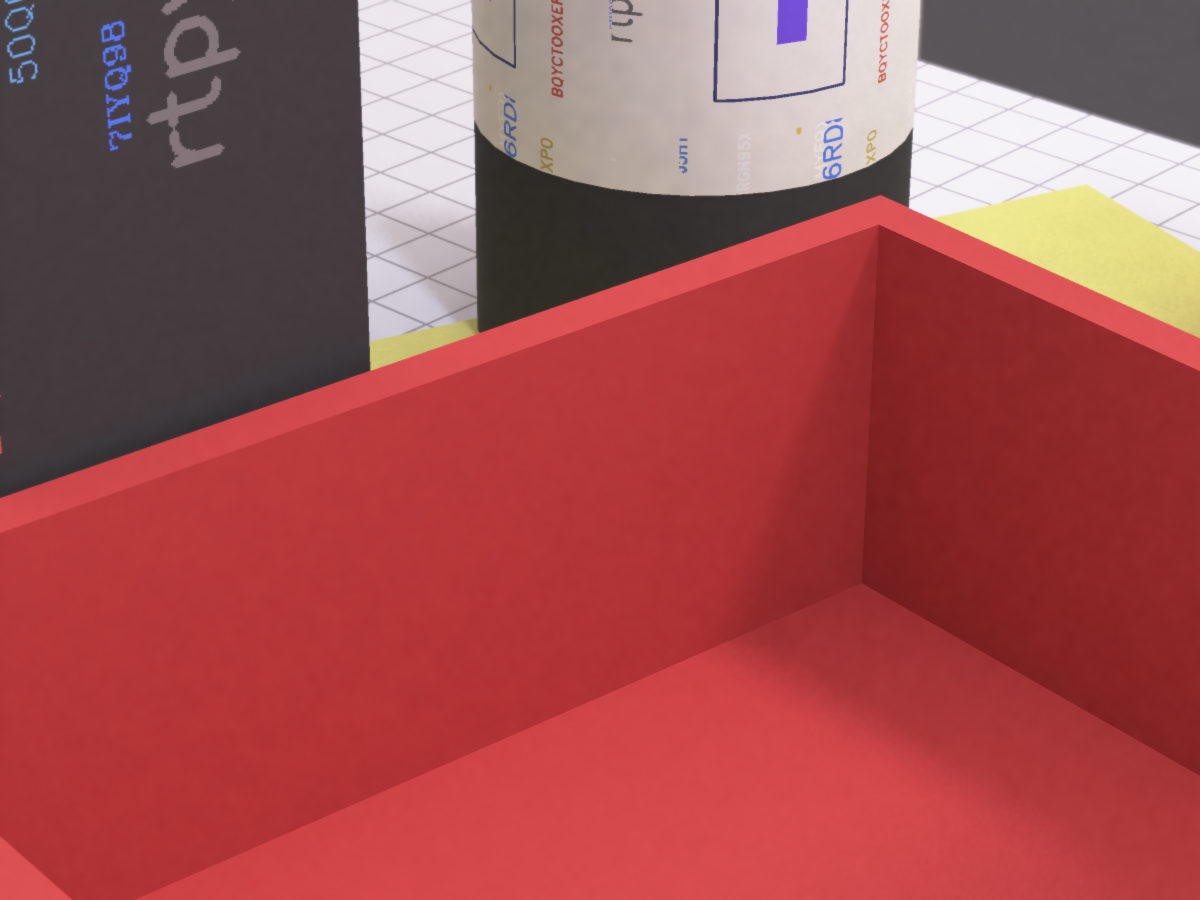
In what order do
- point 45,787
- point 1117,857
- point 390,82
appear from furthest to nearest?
point 390,82, point 1117,857, point 45,787

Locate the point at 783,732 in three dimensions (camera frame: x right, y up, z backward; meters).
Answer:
(0.026, -0.039, -0.447)

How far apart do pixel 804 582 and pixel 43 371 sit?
135 mm

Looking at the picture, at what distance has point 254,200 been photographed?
39.9cm

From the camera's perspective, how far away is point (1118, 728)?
17.64 inches

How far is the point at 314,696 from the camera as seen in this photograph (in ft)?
1.375

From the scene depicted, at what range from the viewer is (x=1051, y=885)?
1.363 feet

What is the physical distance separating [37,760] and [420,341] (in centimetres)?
18.4

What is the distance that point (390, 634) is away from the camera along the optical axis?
0.424 meters

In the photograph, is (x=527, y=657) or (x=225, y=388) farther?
(x=527, y=657)

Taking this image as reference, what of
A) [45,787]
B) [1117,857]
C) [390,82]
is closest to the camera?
[45,787]

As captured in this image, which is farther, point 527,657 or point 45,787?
point 527,657

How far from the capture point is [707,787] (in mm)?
435

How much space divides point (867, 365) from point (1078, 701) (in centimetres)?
5.7

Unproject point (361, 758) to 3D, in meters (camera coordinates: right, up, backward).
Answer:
(-0.032, -0.041, -0.429)

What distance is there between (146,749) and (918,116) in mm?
307

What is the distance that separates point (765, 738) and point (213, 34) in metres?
0.129

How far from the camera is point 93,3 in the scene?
0.372 metres

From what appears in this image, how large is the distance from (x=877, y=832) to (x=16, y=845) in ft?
0.370

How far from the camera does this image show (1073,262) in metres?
0.594

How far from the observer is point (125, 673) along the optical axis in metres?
0.397

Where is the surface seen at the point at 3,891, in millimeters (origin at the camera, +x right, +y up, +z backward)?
(-58, -43, -313)

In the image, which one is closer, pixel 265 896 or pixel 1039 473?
pixel 265 896
